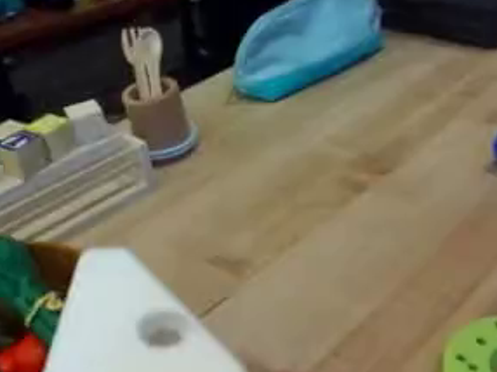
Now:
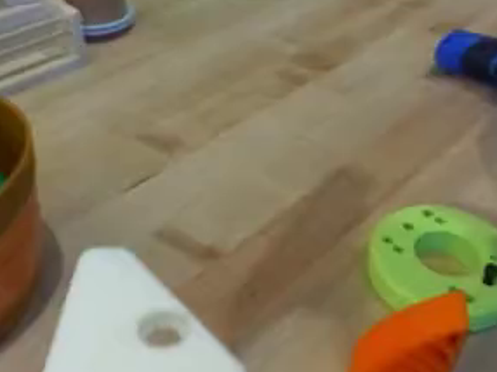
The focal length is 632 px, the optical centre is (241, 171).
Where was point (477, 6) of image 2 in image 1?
out of view
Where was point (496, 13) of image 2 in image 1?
out of view
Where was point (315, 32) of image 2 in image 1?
[371, 133]
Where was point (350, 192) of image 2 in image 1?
[419, 303]
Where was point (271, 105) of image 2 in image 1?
[334, 215]
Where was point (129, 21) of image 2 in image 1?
[192, 142]
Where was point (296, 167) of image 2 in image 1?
[362, 281]
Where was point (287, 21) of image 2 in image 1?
[343, 125]
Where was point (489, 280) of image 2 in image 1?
out of view
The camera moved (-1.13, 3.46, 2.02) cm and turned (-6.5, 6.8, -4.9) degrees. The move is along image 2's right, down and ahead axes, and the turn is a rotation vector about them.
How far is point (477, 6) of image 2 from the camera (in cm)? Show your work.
Same point in image 1: out of view, so can't triangulate
Depth ≈ 69.5 cm
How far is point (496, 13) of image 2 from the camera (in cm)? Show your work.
Same point in image 1: out of view, so can't triangulate
Depth ≈ 68.4 cm
